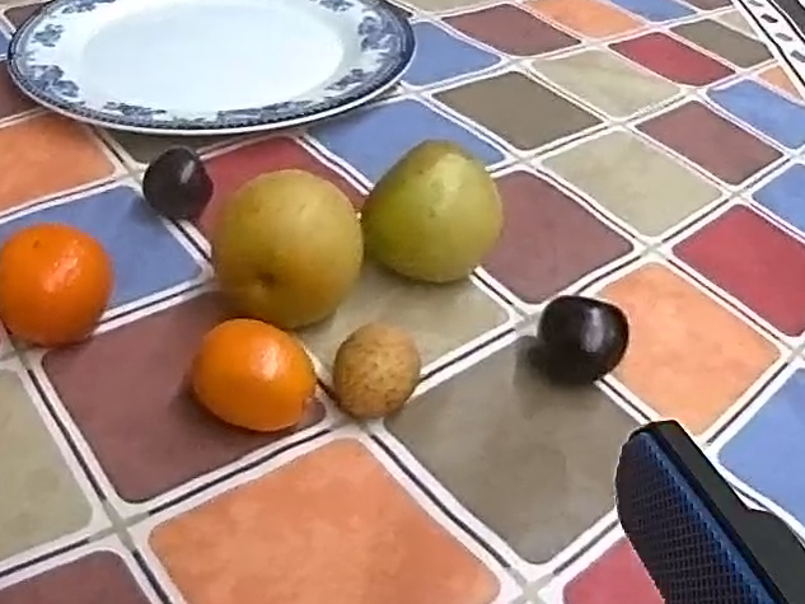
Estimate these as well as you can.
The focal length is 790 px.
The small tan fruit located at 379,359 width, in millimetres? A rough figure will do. 25 mm
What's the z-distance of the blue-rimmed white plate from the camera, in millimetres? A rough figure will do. 427 mm
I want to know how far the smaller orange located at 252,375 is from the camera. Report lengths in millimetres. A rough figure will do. 210 mm
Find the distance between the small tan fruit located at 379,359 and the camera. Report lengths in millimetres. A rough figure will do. 216 mm
